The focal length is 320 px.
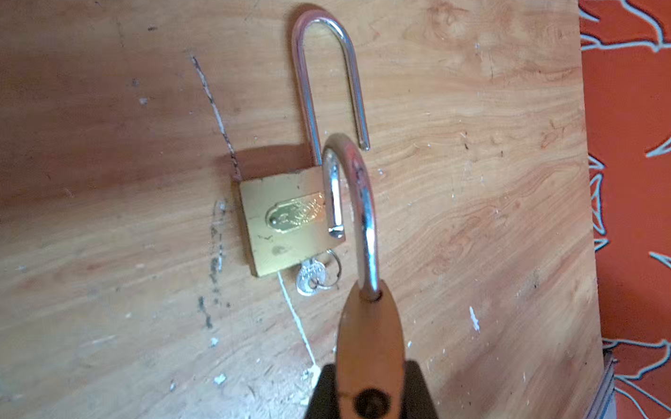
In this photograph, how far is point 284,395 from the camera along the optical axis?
18.6 centimetres

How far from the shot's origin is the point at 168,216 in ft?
0.495

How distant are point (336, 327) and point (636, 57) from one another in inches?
24.68

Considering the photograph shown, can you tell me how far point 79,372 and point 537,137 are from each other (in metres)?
0.445

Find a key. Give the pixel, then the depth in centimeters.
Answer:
(311, 277), 18.5 centimeters

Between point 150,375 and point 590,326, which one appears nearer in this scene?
point 150,375

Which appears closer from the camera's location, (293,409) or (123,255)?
(123,255)

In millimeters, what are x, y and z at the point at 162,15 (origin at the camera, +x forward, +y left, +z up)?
(146, 75, 80)

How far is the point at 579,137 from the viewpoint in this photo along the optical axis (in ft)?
1.501

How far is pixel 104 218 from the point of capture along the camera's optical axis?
5.45 inches

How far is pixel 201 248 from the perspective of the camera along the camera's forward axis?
0.522ft

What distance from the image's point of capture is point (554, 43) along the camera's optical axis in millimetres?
396

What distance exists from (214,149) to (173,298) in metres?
0.067

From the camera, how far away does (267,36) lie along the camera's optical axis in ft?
0.568

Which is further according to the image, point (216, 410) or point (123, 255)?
point (216, 410)

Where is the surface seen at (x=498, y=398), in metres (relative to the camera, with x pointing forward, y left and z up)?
(0.328, -0.174, -0.187)

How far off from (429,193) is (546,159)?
9.61 inches

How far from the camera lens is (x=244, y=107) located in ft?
0.551

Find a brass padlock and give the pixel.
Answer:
(369,347)
